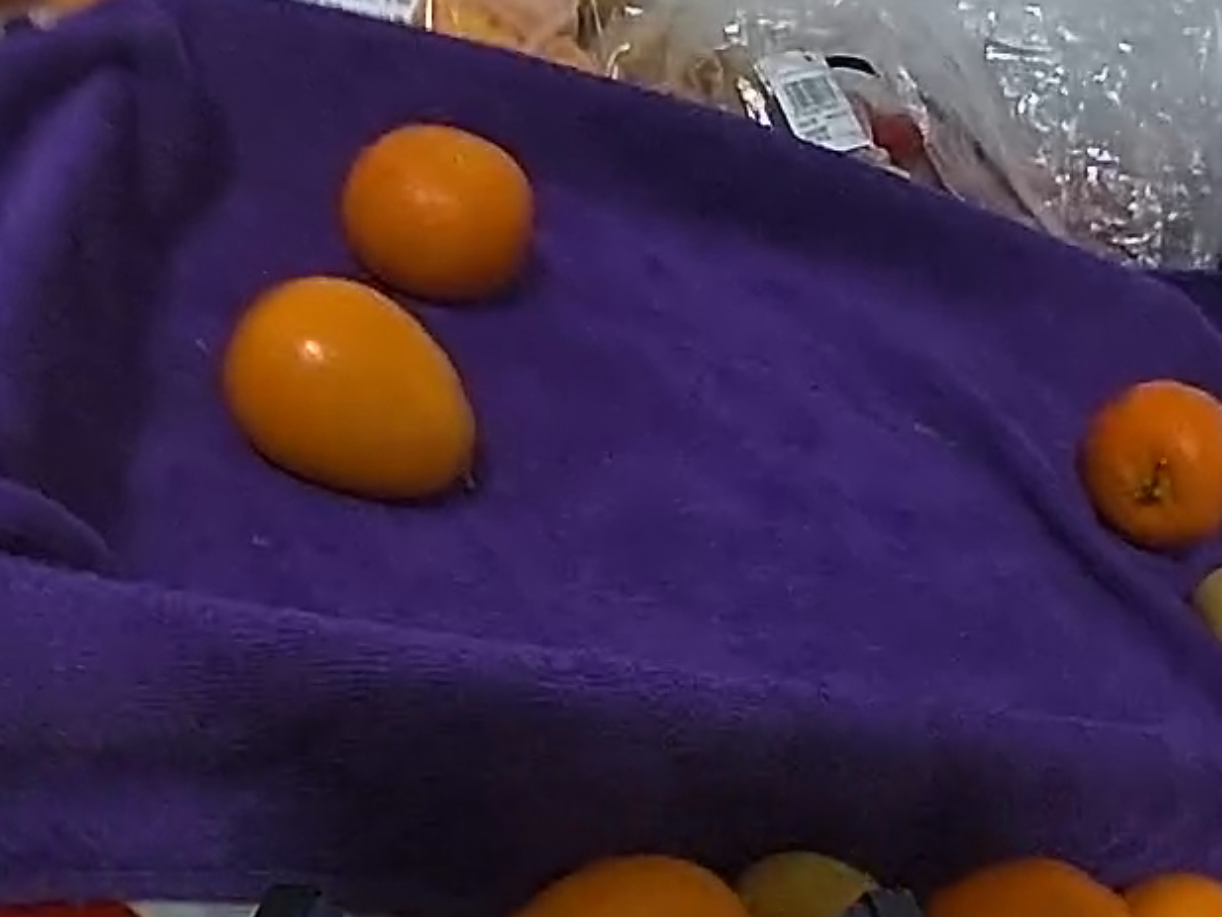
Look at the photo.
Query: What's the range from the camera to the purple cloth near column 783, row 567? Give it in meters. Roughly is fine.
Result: I'd estimate 0.23 meters.
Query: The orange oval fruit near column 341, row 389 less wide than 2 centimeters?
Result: no
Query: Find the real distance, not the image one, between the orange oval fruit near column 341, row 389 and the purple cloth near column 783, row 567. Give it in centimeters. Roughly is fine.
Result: Around 9 centimeters, point to point.
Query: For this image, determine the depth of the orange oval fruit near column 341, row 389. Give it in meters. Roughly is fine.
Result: Close to 0.18 meters.
